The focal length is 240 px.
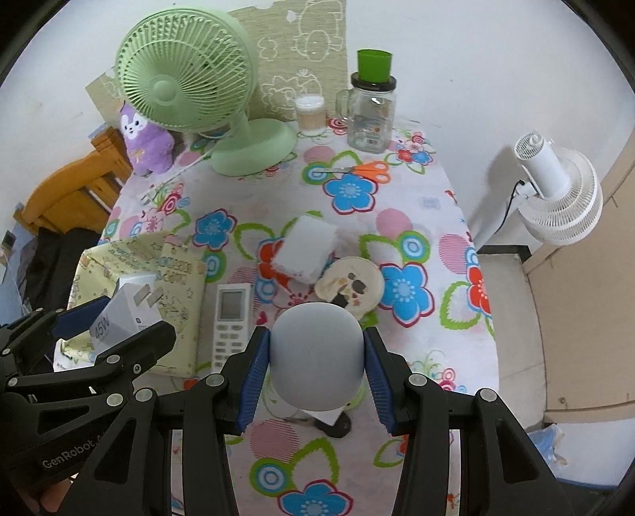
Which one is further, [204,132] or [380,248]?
[204,132]

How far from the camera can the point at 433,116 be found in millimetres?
439

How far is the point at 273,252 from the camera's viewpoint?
326mm

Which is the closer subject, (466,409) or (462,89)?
(466,409)

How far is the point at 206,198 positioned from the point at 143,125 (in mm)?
240

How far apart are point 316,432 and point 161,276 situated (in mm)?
237

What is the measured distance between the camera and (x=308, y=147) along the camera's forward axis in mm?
415

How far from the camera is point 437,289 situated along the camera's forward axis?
0.284 m

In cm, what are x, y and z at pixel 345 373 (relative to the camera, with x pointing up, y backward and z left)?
(-4.6, -10.4, -1.3)

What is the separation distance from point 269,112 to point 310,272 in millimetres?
402

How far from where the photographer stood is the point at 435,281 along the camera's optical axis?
28.9 cm

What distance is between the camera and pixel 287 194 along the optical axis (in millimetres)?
367

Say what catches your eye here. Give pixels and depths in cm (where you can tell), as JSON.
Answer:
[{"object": "glass jar", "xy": [370, 114]}, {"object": "small table", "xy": [436, 206], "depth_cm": 33.7}, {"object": "purple plush toy", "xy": [144, 136], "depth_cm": 35.5}, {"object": "green desk fan", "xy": [185, 74]}]

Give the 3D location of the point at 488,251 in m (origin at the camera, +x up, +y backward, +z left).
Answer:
(0.107, -1.056, -0.917)

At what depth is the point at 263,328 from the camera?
0.378 ft

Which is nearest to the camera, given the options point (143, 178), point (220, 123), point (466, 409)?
point (466, 409)

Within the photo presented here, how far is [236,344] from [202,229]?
0.199 meters

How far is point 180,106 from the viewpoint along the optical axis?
0.226m
